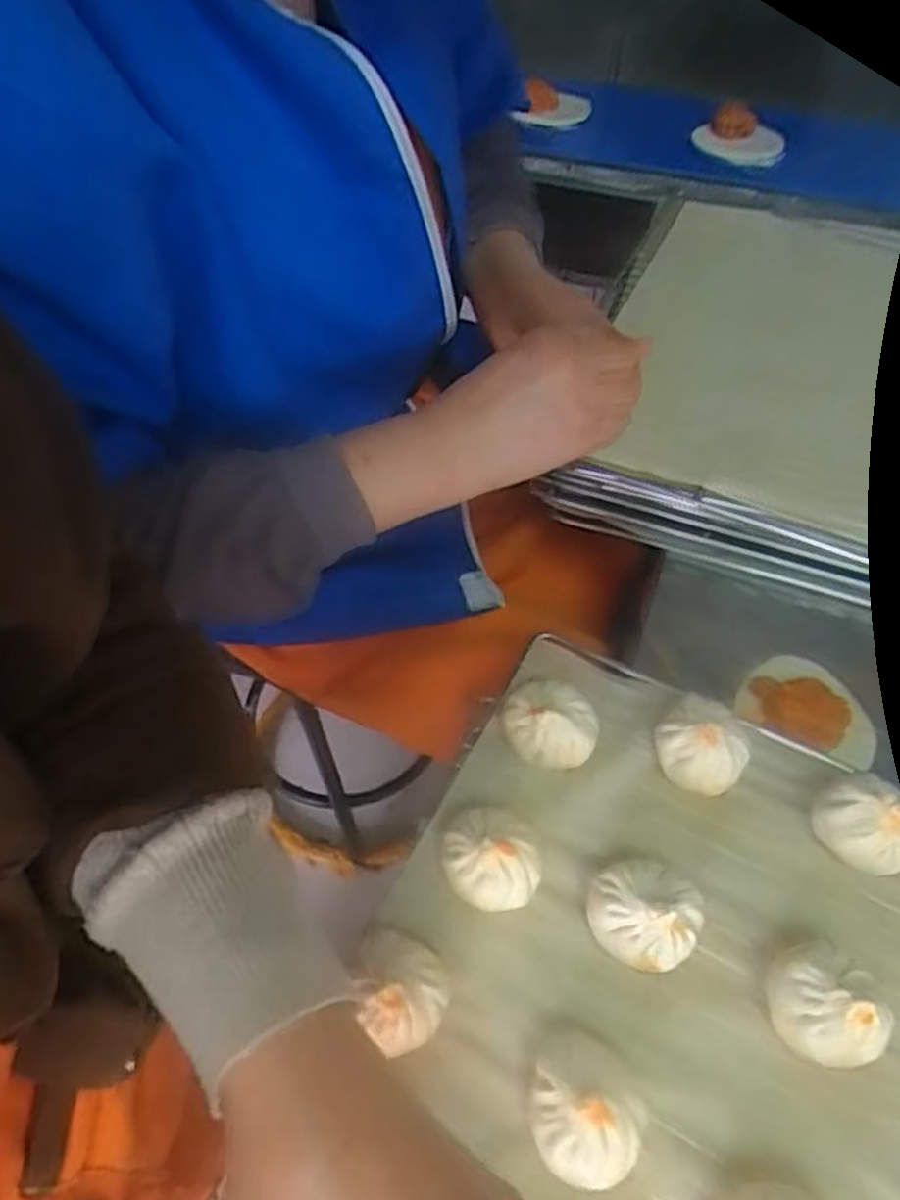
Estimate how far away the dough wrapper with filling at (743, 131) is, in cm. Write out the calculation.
Opposite edges: (714, 111), (779, 162)
Real size ≈ 9.6 cm
Size in the image = √((779 - 714)² + (162 - 111)²) = 83 px
Focal length ≈ 780 px
Depth = focal length × real size / size in the image = 780 × 9.6 / 83 = 90.2 cm
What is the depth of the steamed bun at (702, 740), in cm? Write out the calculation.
Opposite edges: (701, 696), (701, 795)
Real size ≈ 5.7 cm
Size in the image = 795 - 696 = 99 px
Depth = focal length × real size / size in the image = 780 × 5.7 / 99 = 44.9 cm
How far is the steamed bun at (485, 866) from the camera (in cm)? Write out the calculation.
Opposite edges: (490, 807), (490, 913)
Real size ≈ 5.7 cm
Size in the image = 913 - 807 = 106 px
Depth = focal length × real size / size in the image = 780 × 5.7 / 106 = 41.9 cm
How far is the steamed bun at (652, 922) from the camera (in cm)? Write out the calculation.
Opposite edges: (585, 915), (704, 915)
Real size ≈ 6.1 cm
Size in the image = 704 - 585 = 119 px
Depth = focal length × real size / size in the image = 780 × 6.1 / 119 = 40.0 cm
